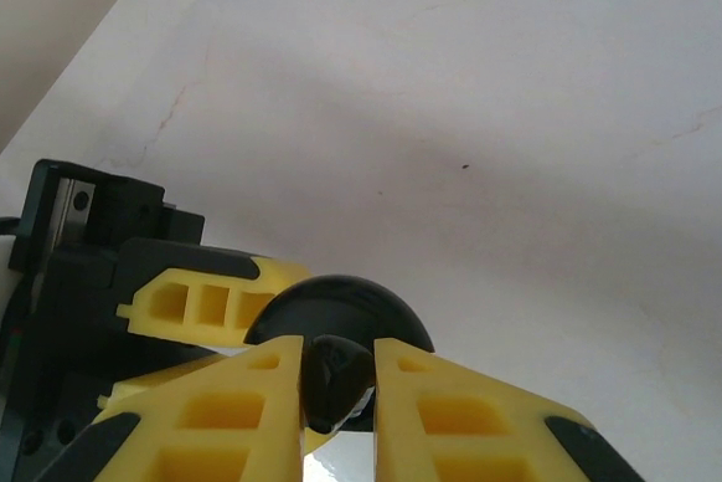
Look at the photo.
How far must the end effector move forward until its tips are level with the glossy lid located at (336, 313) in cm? 1.9 centimetres
